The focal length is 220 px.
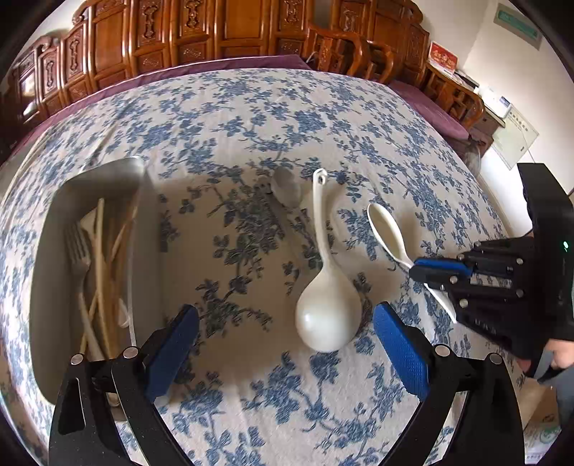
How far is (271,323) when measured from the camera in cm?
15.9

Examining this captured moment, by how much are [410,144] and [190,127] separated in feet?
1.183

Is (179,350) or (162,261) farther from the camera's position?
(162,261)

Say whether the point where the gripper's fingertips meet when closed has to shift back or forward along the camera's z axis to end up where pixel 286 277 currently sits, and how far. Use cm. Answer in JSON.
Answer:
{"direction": "forward", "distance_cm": 4.7}

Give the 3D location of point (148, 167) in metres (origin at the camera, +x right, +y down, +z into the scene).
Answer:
(-0.167, -0.092, 0.217)

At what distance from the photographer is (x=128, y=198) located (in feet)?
0.599

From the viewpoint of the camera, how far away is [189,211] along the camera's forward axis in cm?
19.5

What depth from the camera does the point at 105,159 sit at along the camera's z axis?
0.714ft

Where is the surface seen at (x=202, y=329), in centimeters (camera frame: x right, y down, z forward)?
(-6.3, 6.4, 14.9)

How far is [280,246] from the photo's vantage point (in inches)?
7.50

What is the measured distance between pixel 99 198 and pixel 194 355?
185 millimetres

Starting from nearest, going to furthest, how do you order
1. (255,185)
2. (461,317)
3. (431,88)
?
1. (461,317)
2. (255,185)
3. (431,88)

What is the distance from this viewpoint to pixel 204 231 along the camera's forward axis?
188 mm

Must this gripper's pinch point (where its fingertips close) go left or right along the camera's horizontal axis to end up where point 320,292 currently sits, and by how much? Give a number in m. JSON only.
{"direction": "right", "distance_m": 0.024}

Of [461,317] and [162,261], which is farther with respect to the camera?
[162,261]

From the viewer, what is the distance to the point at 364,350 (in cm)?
15.6

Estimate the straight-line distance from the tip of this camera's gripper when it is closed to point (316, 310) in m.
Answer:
0.029

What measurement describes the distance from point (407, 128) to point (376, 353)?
41.4 centimetres

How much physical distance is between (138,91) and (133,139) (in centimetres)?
24.2

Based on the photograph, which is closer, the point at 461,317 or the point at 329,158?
the point at 461,317

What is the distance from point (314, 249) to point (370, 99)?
16.64 inches

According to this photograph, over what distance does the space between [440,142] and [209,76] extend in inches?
21.12

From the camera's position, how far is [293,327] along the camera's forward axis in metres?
0.160

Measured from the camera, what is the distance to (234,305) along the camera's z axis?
0.529ft

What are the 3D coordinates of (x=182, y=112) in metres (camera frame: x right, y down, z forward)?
(-0.168, -0.214, 0.282)

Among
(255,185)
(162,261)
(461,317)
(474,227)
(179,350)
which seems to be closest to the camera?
(179,350)

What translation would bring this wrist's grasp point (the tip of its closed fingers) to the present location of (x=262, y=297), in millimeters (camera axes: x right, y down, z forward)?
(-19, 7, 37)
